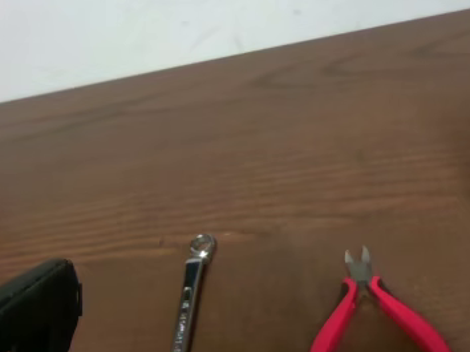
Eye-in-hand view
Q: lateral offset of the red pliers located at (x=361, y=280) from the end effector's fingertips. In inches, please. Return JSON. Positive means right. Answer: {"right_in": 1.9}
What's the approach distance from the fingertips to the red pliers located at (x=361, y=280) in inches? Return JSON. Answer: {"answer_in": 5.5}
